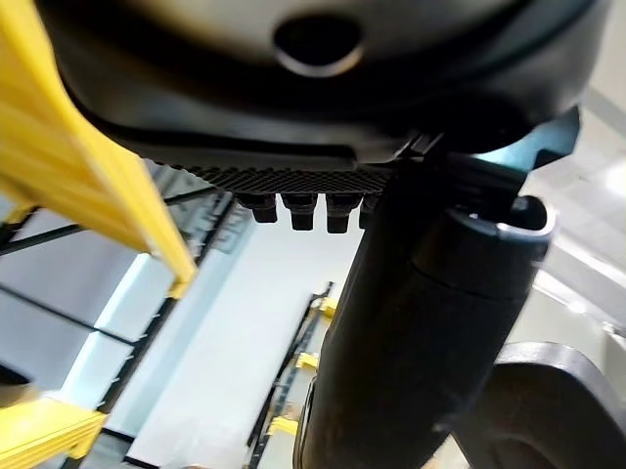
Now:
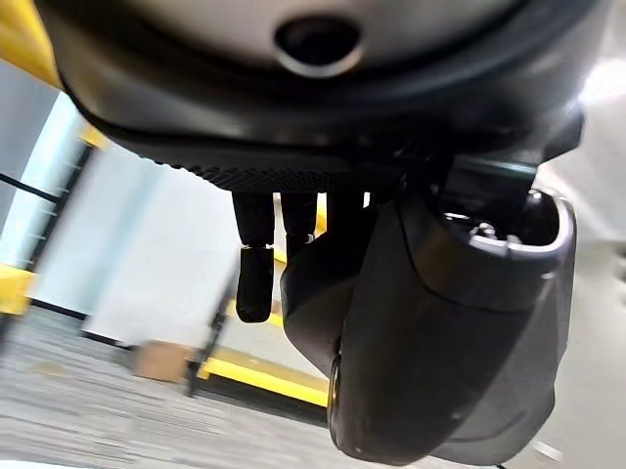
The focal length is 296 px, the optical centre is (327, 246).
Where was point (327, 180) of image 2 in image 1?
on the gripper
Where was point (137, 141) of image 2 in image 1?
on the gripper
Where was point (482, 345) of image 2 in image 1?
on the gripper
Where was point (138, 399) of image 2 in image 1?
out of view
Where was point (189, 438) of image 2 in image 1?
out of view
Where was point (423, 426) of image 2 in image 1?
on the gripper
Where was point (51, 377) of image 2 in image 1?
out of view
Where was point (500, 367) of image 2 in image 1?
on the gripper
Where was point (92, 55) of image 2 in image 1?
on the gripper
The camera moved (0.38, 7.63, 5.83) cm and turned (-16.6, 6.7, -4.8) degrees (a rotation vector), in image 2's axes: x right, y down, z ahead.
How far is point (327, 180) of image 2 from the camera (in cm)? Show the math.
Match in image 1: it moves with the camera, so can't triangulate
Depth by eye ≈ 8.0 cm
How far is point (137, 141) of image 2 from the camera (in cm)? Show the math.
Match in image 1: it moves with the camera, so can't triangulate
Depth by eye ≈ 5.9 cm
